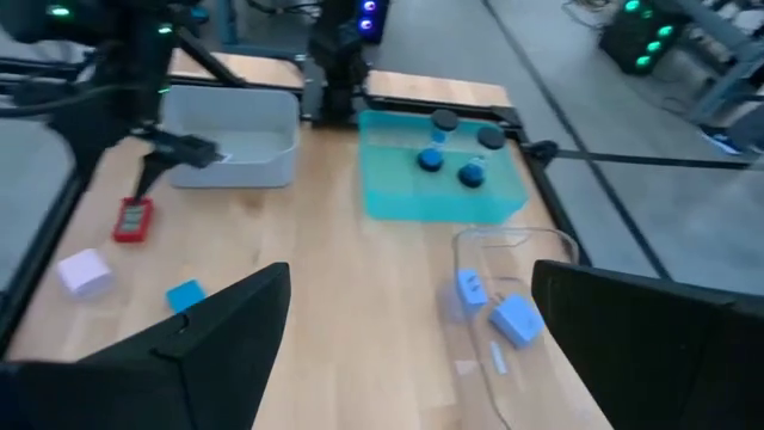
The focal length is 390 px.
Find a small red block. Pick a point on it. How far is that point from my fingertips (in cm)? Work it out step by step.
Where the fingertips would meet: at (418, 277), depth ≈ 10.9 cm
Small red block: at (131, 228), depth ≈ 48.9 cm
Forward = object depth - fingertip depth = 48.9 - 10.9 = 38.0 cm
Right of the fingertips ≈ -32.7 cm
Down from the fingertips ≈ 0.3 cm
Straight-line distance = √(forward² + right² + down²) = √(38.0² + (-32.7)² + 0.3²) = 50.1 cm
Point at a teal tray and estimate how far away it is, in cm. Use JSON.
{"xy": [412, 195], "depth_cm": 56.2}
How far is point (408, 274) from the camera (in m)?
0.542
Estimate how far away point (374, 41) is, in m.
2.613
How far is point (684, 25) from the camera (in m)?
2.854
